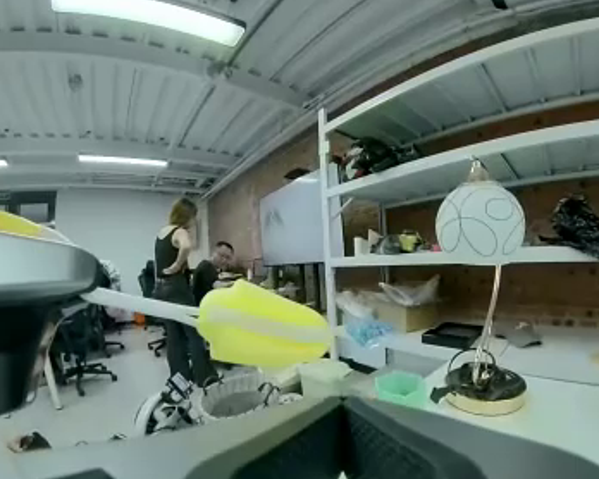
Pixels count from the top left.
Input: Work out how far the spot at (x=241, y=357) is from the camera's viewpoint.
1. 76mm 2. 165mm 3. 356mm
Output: 2. 165mm
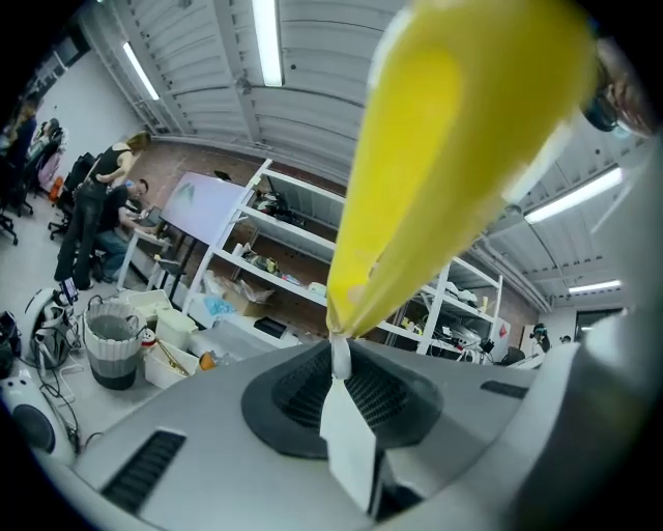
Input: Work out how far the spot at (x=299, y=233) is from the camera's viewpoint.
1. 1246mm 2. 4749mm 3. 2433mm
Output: 1. 1246mm
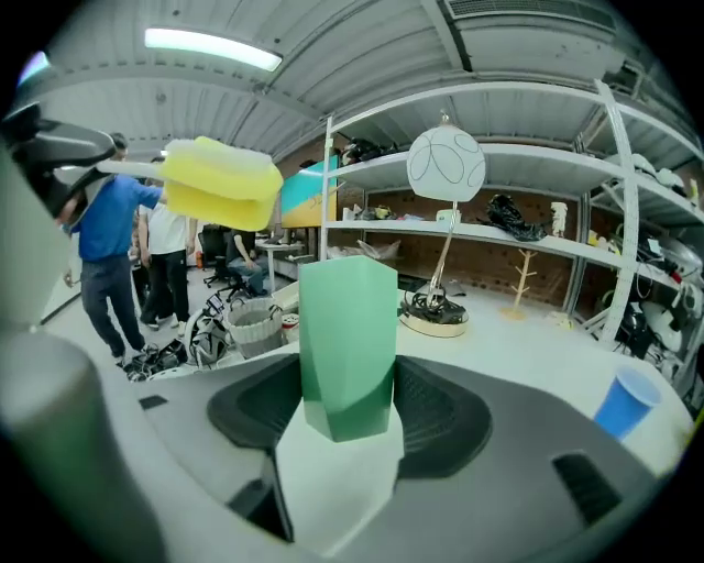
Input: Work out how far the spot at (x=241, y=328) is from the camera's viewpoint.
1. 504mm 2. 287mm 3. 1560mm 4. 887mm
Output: 4. 887mm
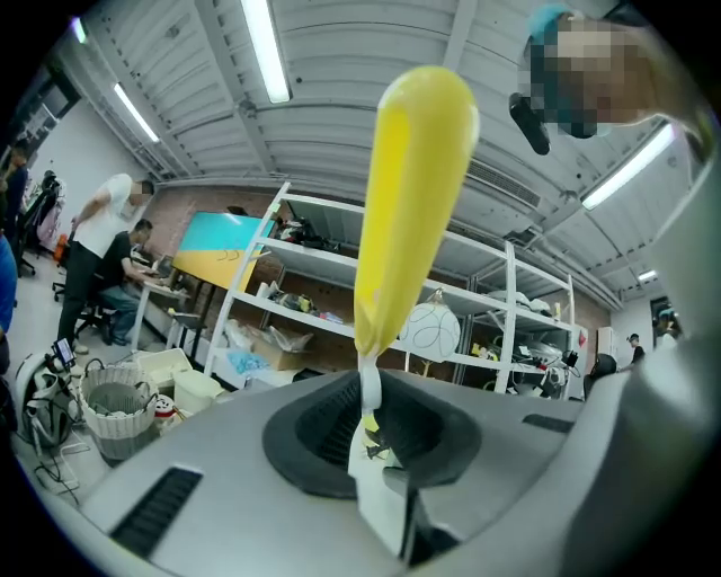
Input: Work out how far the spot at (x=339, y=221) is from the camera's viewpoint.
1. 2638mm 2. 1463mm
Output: 2. 1463mm
